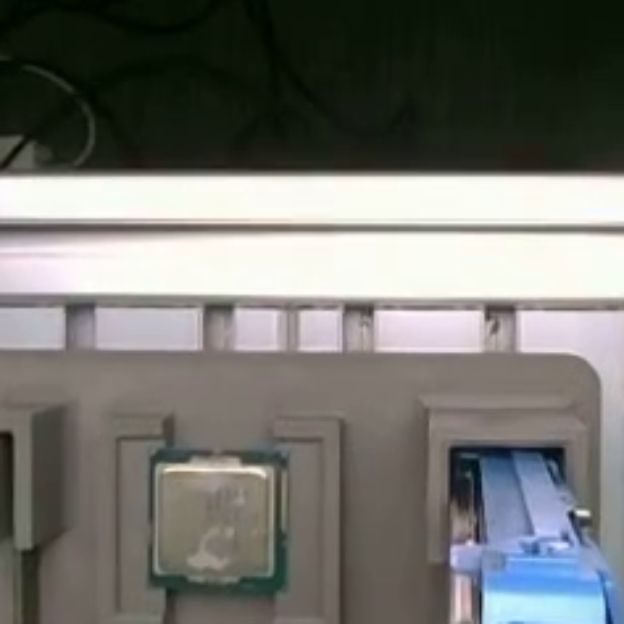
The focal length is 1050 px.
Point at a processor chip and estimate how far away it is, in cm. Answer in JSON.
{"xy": [217, 506], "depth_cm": 27.7}
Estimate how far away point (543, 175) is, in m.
0.295
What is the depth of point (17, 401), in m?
0.288
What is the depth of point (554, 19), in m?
1.128
